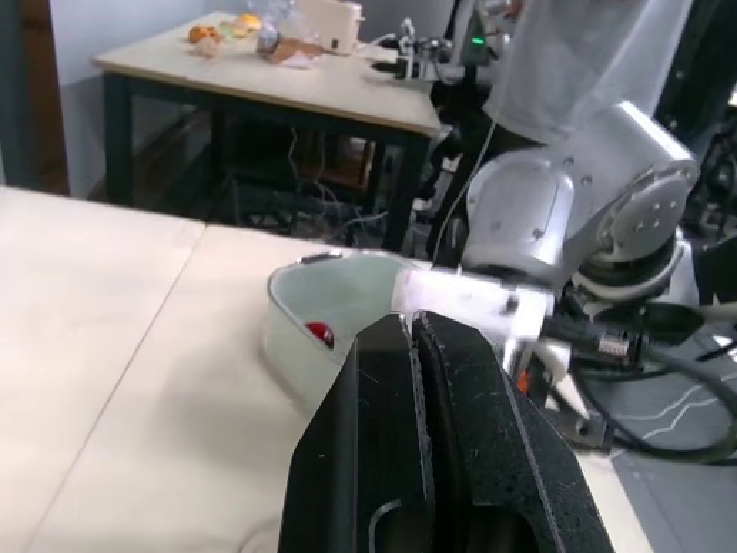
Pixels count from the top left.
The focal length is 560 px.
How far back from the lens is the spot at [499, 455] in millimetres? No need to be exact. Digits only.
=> 62
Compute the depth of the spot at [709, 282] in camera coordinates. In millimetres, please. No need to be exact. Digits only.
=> 348
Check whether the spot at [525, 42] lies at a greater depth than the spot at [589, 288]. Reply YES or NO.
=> YES
